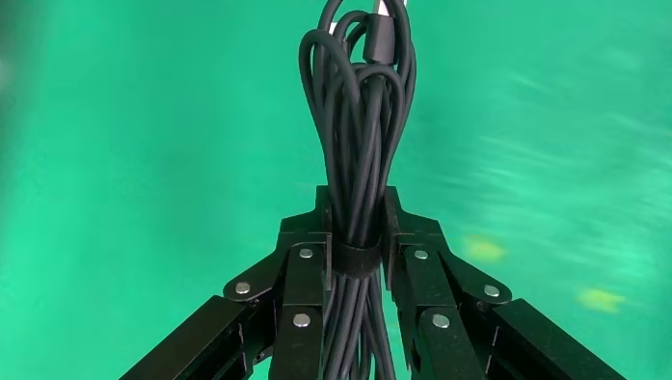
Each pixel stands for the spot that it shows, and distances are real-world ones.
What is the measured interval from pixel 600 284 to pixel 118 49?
31.3cm

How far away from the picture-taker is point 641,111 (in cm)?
21.1

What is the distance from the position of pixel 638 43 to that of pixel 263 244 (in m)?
0.226

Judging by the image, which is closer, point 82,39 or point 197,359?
point 197,359

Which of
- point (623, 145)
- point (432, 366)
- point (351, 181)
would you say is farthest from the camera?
point (623, 145)

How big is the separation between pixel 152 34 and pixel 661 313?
329mm

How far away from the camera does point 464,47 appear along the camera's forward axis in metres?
0.229

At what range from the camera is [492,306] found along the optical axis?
10.3cm

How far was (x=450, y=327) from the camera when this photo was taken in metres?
0.091

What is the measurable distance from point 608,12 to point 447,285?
0.612 ft

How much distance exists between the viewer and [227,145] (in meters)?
0.249

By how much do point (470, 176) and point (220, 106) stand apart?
5.94 inches

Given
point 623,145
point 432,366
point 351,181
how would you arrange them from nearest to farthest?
point 432,366 → point 351,181 → point 623,145

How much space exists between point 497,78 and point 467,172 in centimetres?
5.3

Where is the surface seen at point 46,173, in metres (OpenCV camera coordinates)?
(-0.191, -0.011, 0.274)

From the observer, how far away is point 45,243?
284 mm

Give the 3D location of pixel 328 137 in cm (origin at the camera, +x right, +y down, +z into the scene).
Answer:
(-0.3, -1.8, 14.2)

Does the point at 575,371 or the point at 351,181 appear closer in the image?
the point at 575,371

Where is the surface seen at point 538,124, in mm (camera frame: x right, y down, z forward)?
(109, -35, 226)

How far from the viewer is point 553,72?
8.63 inches

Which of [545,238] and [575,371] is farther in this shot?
[545,238]

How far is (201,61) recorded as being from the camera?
24.7 centimetres

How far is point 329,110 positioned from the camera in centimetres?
14.0
